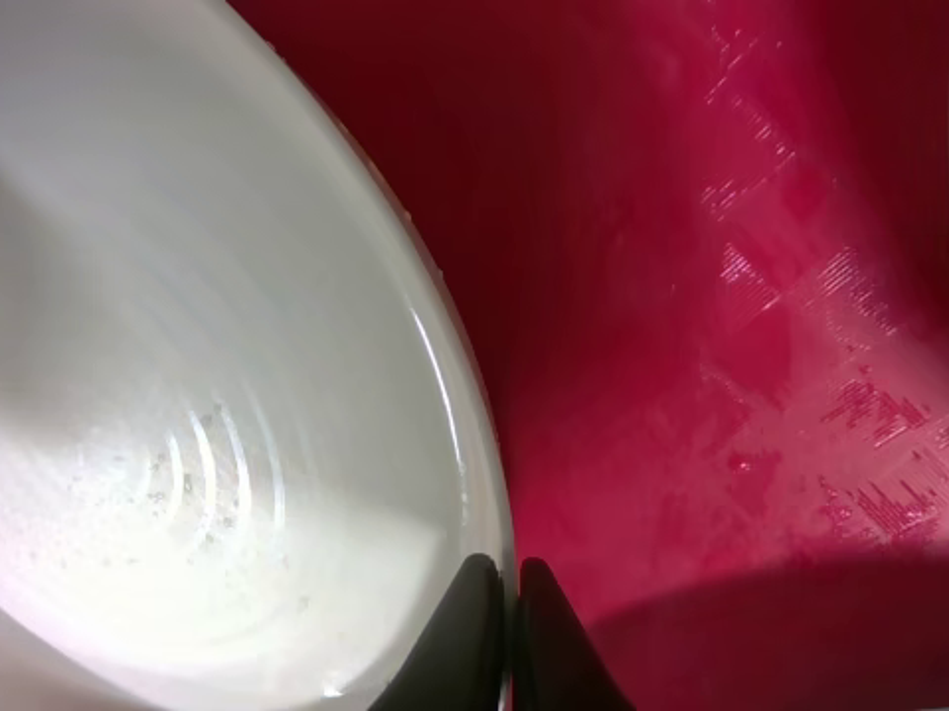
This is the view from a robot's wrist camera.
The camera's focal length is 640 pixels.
Does the TCP fall short of the white plate at pixel <208, 435> after 1 centimeter along its heading? Return a boolean.
=> True
Sideways distance, fingertips to the white plate at pixel <208, 435>? Round it.
=> Left: 5 centimeters
On the wrist camera, does the arm need to shift up or down to be pointed dead at the white plate at pixel <208, 435>?
=> Up
